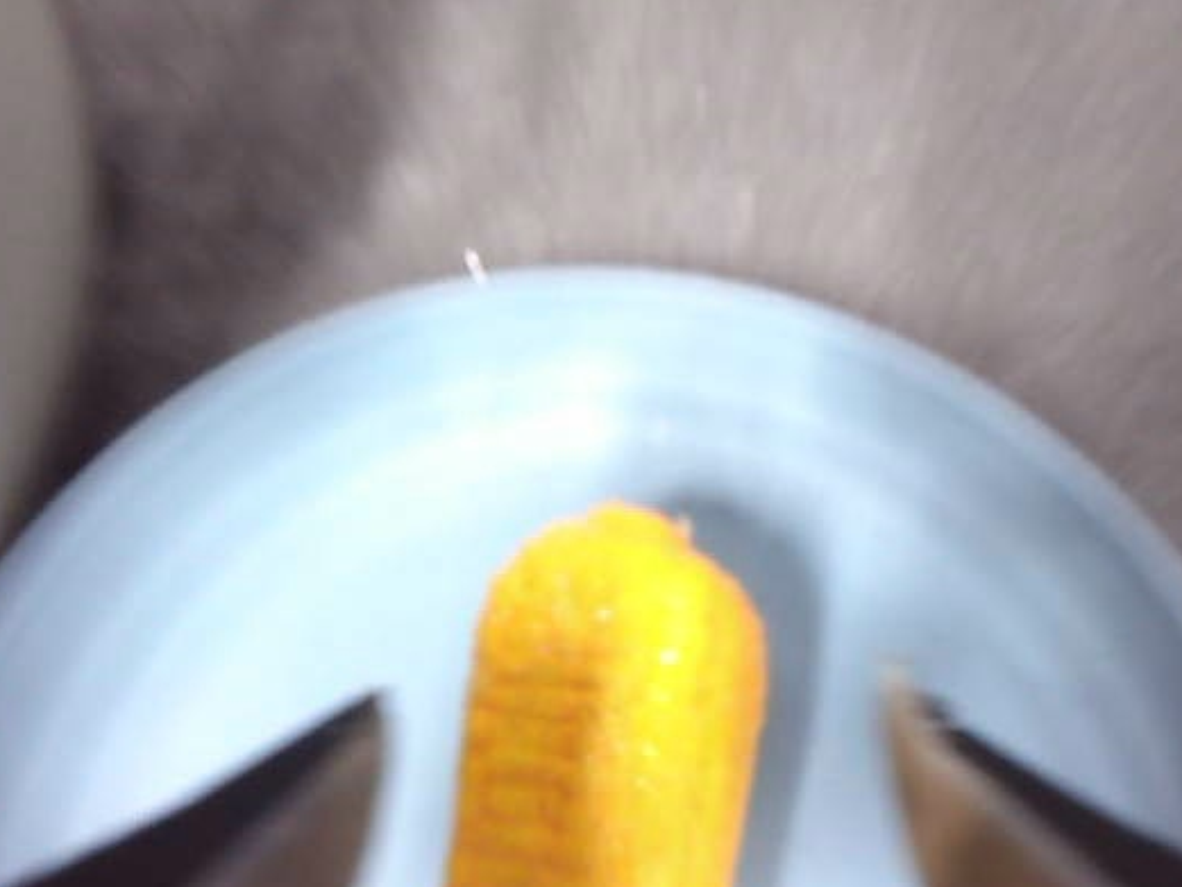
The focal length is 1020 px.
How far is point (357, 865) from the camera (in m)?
0.124
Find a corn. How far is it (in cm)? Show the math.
Position in the image: (604, 815)
Edges: (459, 774), (744, 817)
Size in the image = sqrt((744 - 459)**2 + (817 - 774)**2) = 288 px
Real size ~ 3.7 cm
Distance from the camera = focal length * real size / size in the image = 1020 * 3.7 / 288 = 13.1 cm
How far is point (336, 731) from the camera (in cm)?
11.4
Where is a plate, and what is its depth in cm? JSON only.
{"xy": [191, 568], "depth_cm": 16.5}
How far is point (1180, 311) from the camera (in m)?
0.170
